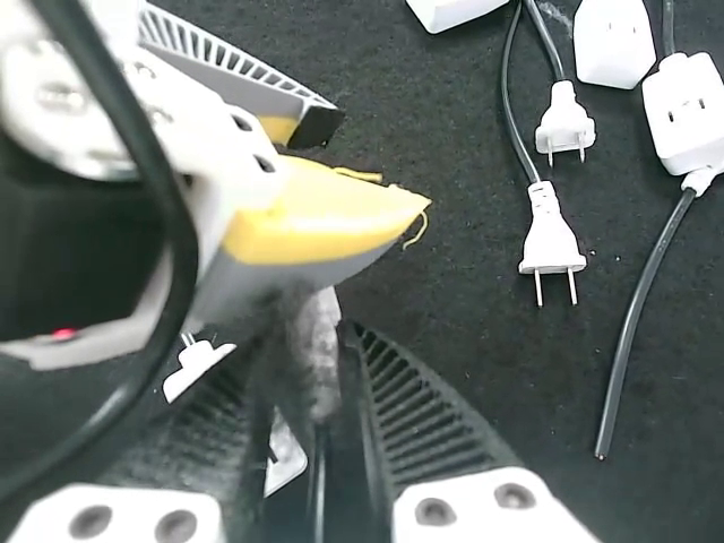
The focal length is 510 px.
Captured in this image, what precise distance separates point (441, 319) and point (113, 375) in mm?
123

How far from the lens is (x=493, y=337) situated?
20.0 centimetres

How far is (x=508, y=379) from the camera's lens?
194mm

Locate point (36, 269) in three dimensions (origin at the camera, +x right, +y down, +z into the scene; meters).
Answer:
(-0.043, 0.001, 0.069)

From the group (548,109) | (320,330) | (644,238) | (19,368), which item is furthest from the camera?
(548,109)

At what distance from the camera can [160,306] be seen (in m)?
0.08

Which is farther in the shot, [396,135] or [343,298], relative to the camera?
[396,135]

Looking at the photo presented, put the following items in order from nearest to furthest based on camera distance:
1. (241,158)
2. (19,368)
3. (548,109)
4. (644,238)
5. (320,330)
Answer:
(241,158)
(320,330)
(19,368)
(644,238)
(548,109)

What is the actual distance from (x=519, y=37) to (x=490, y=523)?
248mm

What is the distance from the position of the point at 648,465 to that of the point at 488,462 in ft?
0.45

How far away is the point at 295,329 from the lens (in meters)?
0.13

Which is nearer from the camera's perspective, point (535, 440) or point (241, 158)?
point (241, 158)

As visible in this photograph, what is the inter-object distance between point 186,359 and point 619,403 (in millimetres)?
159

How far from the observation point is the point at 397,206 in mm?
117

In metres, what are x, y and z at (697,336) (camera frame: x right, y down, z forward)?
(0.136, 0.029, 0.206)

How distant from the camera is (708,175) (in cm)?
22.6

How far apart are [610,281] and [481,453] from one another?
0.501ft

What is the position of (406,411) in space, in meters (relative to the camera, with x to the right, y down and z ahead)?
(0.010, 0.028, 0.097)

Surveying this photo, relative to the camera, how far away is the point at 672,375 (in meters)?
0.20

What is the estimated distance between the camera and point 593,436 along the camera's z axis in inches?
7.41

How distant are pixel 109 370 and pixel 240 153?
14.3 cm

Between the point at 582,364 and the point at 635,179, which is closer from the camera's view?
the point at 582,364

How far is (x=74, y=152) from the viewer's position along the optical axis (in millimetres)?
62
